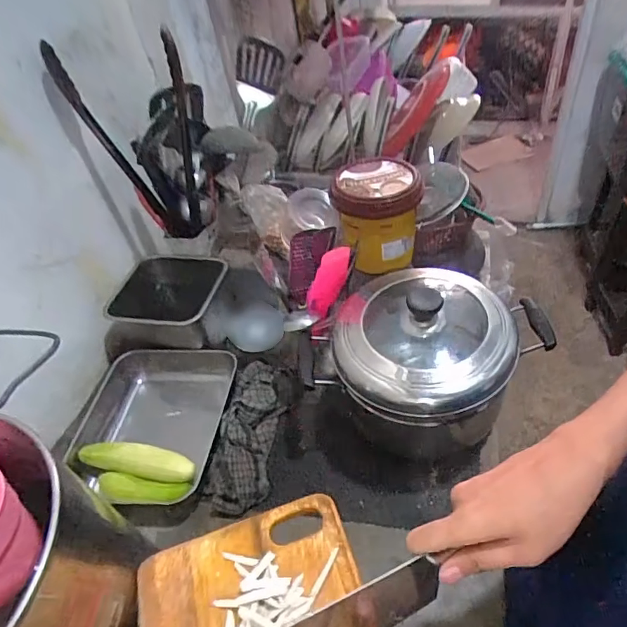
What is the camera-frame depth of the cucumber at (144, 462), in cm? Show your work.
Edges: (80, 448), (196, 472)
Real size across the view ≈ 15.8 cm
Apparent size = √((196 - 80)² + (472 - 448)²) = 118 px
Focal length ≈ 480 px
Distance from the camera = focal length · real size / apparent size = 480 · 15.8 / 118 = 64.3 cm
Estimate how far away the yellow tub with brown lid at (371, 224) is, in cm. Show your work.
Edges: (376, 158), (376, 276)
Real size across the view ≈ 17.5 cm
Apparent size = 276 - 158 = 118 px
Distance from the camera = focal length · real size / apparent size = 480 · 17.5 / 118 = 71.2 cm
